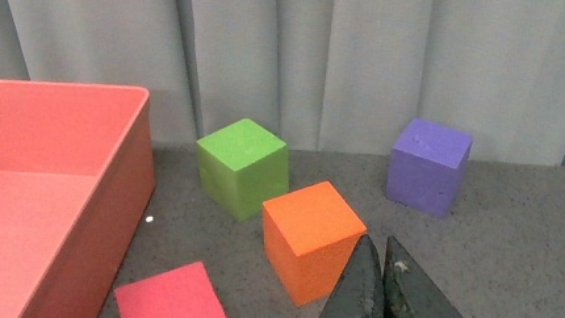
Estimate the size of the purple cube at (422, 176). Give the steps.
Actual span ≈ 8.4 cm
Endpoints: (413, 207), (440, 125)
Span in pixels = √((440 - 413)² + (207 - 125)²) = 86 px
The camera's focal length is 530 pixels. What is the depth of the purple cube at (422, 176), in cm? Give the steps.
Distance from the camera = focal length × actual span / span in pixels = 530 × 8.4 / 86 = 51.8 cm
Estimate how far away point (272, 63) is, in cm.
52.1
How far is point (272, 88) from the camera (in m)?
0.54
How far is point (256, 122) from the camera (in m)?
0.56
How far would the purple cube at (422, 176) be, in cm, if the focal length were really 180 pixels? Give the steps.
Distance from the camera = focal length × actual span / span in pixels = 180 × 8.4 / 86 = 17.6 cm
